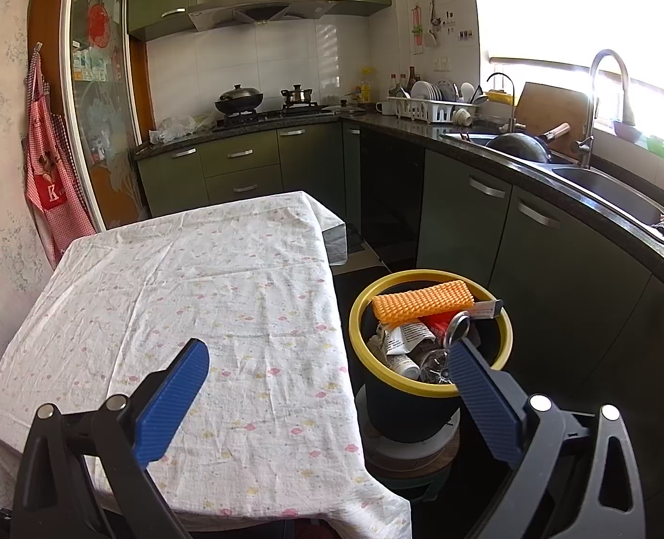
1. Say the depth of the point at (x=387, y=212). Reply in plain English.
As far as I can tell, the point at (x=387, y=212) is 53in from the camera.
2. How far into the scene is the bin located at (x=431, y=334), counting from the camera? Reply in plain English.
Along the camera's viewing axis, the bin located at (x=431, y=334) is 15in out.
3. What's the depth of the point at (x=187, y=475) in this frame? Reply in plain English.
From where the picture was taken, the point at (x=187, y=475) is about 7in away.
4. Report the depth value at the point at (x=376, y=120). Reply in plain English.
The camera sees the point at (x=376, y=120) at a depth of 53in.
5. What's the camera's distance to the point at (x=150, y=173)? Reply in plain English.
The point at (x=150, y=173) lies at roughly 56in from the camera.
